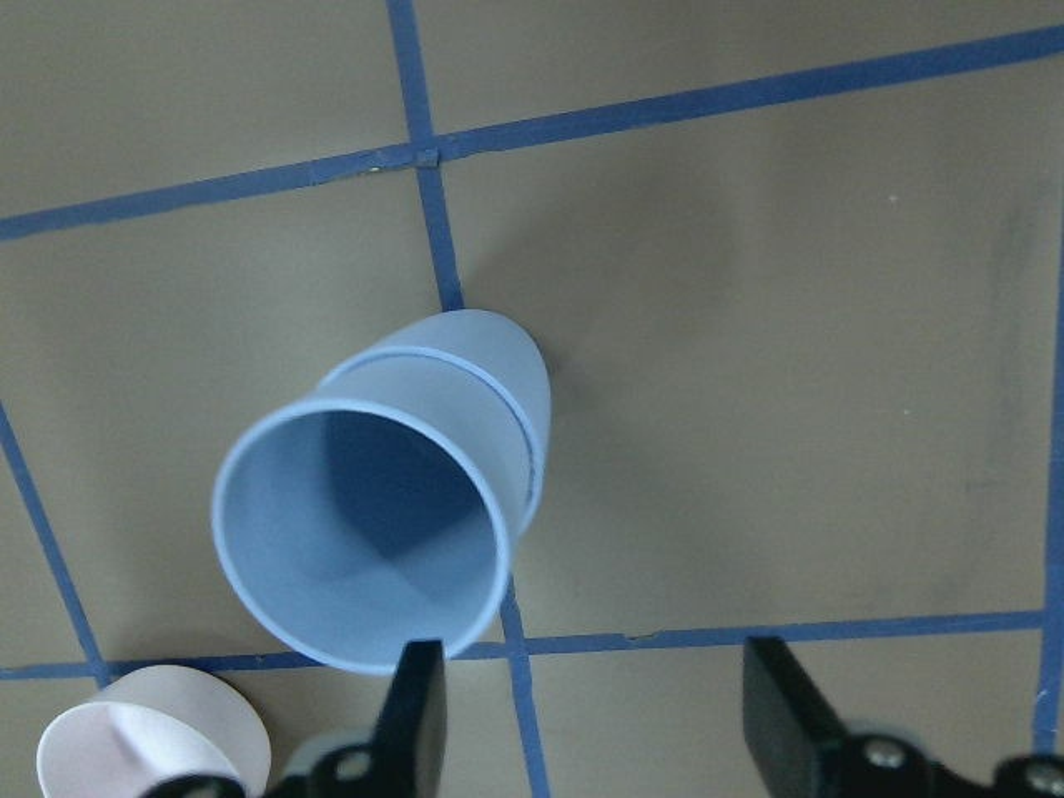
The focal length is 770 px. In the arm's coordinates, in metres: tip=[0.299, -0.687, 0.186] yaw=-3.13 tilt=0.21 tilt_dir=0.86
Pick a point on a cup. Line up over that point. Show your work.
Cup: pixel (157, 732)
Where the gripper would land: (624, 420)
Error right in the image ≈ -0.262 m
Error up in the image ≈ -0.189 m
Image right, in the arm's axes = (cos(yaw), sin(yaw)) = (cos(-3.13), sin(-3.13)) = (-1.000, -0.012)
Image up, in the arm's axes = (-sin(yaw), cos(yaw)) = (0.012, -1.000)
Move = error right * image right + error up * image up = -0.262 * (-1.000, -0.012) + (-0.189) * (0.012, -1.000) = (0.260, 0.192) m
Target = tip + move = (0.299, -0.687) + (0.260, 0.192) = (0.559, -0.495) m
Length of the move = sqrt(0.260^2 + 0.192^2) = 0.323 m
Lined up before the move (within 0.02 m)? 0.323 >= 0.02, so no
